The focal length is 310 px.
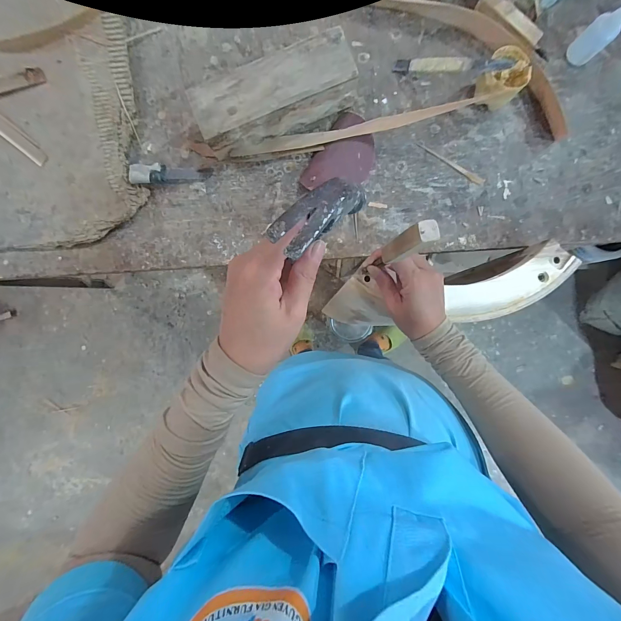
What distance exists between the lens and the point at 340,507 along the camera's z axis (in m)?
0.178

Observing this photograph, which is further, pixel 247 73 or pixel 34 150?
pixel 34 150

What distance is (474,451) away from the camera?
0.323 m

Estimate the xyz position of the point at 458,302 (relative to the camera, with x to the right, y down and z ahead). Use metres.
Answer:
(0.194, -0.011, 0.405)

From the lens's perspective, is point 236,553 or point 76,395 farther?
point 76,395

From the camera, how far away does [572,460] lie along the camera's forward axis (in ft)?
0.901

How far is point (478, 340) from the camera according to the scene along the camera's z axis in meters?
1.317

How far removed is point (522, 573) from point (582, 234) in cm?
46.4

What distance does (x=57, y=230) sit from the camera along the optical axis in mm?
448

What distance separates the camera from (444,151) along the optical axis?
445mm

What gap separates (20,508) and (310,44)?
1958 mm

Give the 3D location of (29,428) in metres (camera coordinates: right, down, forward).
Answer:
(-1.201, 0.502, 1.318)

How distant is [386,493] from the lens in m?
0.203

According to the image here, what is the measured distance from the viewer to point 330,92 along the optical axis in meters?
0.390

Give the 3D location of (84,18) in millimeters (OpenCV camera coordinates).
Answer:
(-317, -409, 434)

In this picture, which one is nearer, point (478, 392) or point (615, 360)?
point (478, 392)

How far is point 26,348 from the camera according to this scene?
1307 mm

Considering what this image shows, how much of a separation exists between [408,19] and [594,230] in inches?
15.72

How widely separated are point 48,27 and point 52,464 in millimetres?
1572

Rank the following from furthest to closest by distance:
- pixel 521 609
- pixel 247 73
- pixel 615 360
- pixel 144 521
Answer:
1. pixel 615 360
2. pixel 247 73
3. pixel 144 521
4. pixel 521 609

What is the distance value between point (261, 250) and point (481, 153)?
413mm

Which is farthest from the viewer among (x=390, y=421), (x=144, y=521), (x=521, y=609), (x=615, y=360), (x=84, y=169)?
(x=615, y=360)

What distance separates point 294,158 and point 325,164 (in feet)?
0.163
